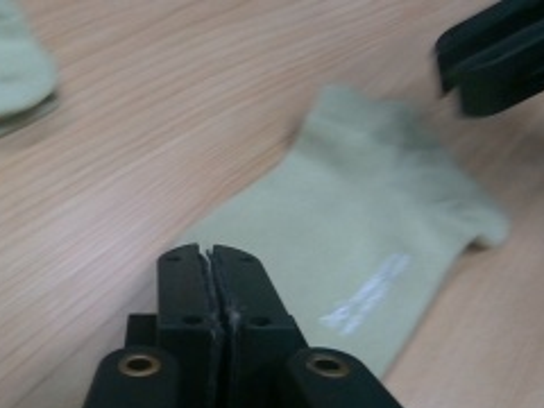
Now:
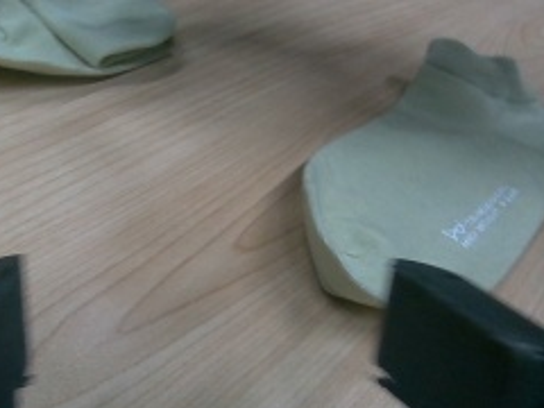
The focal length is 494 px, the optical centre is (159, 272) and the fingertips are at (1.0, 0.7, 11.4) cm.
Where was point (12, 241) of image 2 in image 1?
out of view
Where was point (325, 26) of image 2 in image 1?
[235, 65]
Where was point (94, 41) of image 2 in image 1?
out of view
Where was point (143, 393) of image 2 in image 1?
out of view
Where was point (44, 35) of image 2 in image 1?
out of view
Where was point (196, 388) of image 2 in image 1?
out of view
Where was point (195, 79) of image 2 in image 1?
[81, 140]
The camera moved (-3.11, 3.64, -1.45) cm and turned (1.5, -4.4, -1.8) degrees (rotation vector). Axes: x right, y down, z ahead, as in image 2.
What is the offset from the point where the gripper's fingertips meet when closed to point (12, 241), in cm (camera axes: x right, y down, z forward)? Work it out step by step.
In image 1: out of view, so can't triangulate
Depth by eye ≈ 15.0 cm
Right of the camera = (x − centre x) × depth ÷ focal length = (12 − 159) × 15.0 ÷ 494 = -4.5 cm
Down from the camera = (y − centre y) × depth ÷ focal length = (241 − 272) × 15.0 ÷ 494 = -0.9 cm
Offset = (right, down, depth) − fingertips = (-4.5, -0.9, 15.0) − (1.0, 0.7, 11.4) = (-5.5, -1.6, 3.6) cm
Would closing now pinch that exact spot? no
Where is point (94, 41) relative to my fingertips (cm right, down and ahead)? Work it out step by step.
In image 1: out of view, so can't triangulate
Depth by eye ≈ 19.8 cm
Right of the camera = (x − centre x) × depth ÷ focal length = (94 − 159) × 19.8 ÷ 494 = -2.6 cm
Down from the camera = (y − centre y) × depth ÷ focal length = (41 − 272) × 19.8 ÷ 494 = -9.3 cm
Offset = (right, down, depth) − fingertips = (-2.6, -9.3, 19.8) − (1.0, 0.7, 11.4) = (-3.6, -10.0, 8.4) cm
Would closing now pinch that exact spot? no
